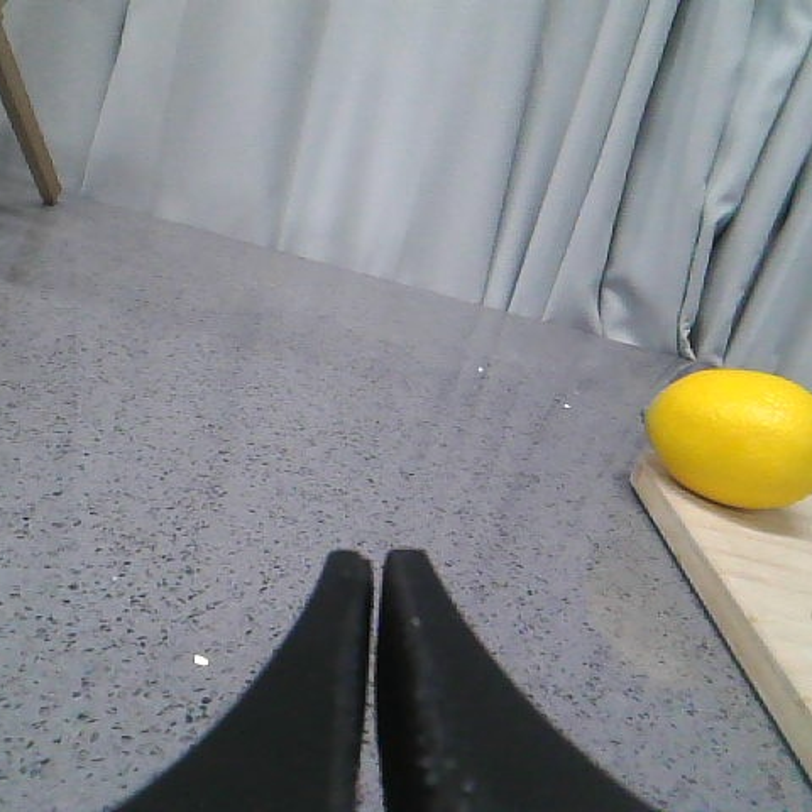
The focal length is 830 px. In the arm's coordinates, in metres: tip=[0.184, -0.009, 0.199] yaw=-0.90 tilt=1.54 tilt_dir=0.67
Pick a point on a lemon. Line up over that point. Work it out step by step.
Lemon: pixel (743, 437)
Where the gripper would land: below the image
Gap right in the image ≈ 0.190 m
Gap up in the image ≈ 0.252 m
Image right, in the arm's axes = (cos(yaw), sin(yaw)) = (cos(-0.90), sin(-0.90)) = (0.622, -0.783)
Image up, in the arm's axes = (-sin(yaw), cos(yaw)) = (0.783, 0.622)
Move = gap right × image right + gap up × image up = 0.190 × (0.622, -0.783) + 0.252 × (0.783, 0.622) = (0.315, 0.008) m
Goal = tip + move = (0.184, -0.009) + (0.315, 0.008) = (0.499, -0.001) m
Length of the move = √(0.315² + 0.008²) = 0.315 m
Lined up already (within 0.02 m)? 0.315 ≥ 0.02, so no
